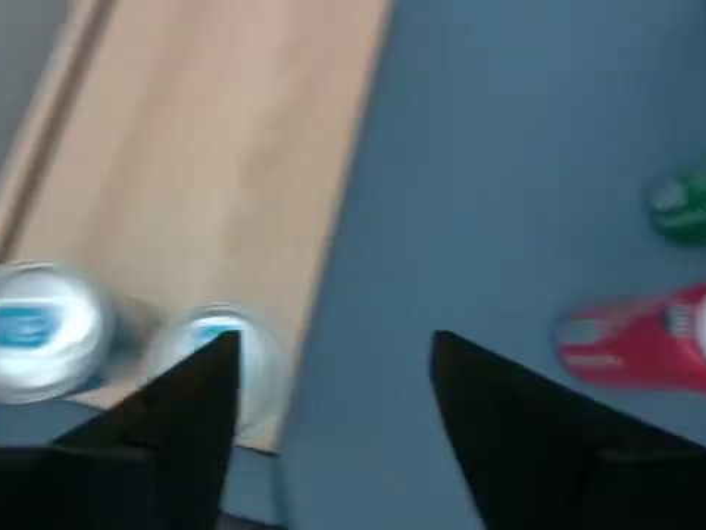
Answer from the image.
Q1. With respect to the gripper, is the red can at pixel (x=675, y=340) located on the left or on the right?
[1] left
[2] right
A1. 2

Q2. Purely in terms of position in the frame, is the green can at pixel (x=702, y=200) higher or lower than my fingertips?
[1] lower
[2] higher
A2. 2

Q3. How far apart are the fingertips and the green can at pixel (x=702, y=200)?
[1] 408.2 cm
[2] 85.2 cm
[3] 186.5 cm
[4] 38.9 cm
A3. 4

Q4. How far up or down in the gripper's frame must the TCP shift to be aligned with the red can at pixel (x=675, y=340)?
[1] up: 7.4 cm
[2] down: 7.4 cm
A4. 2

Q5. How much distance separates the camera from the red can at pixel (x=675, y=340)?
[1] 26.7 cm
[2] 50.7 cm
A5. 1

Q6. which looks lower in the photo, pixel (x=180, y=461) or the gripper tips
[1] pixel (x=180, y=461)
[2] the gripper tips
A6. 1

